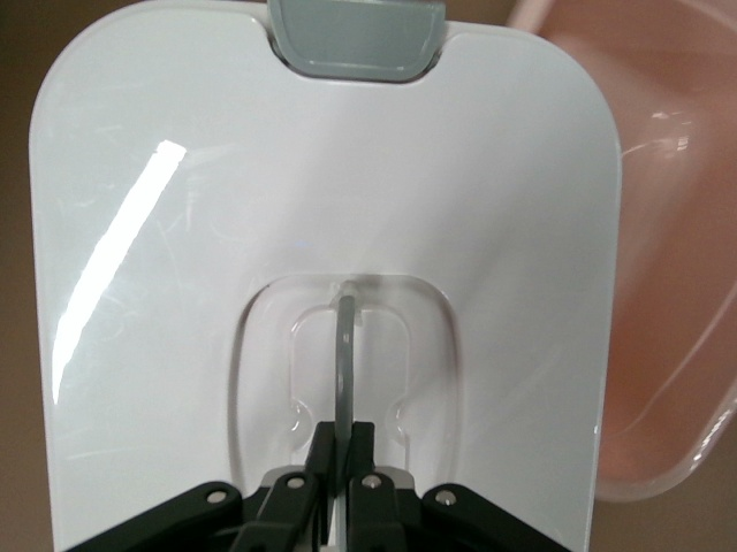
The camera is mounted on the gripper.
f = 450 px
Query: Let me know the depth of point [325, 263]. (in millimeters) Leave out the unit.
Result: 174
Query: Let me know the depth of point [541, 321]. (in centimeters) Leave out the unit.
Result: 18.3
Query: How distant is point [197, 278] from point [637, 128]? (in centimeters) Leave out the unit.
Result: 36.3
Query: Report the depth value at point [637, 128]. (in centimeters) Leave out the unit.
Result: 36.0
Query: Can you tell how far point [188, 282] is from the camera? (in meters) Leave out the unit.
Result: 0.169
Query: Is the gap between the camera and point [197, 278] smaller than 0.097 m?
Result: nope
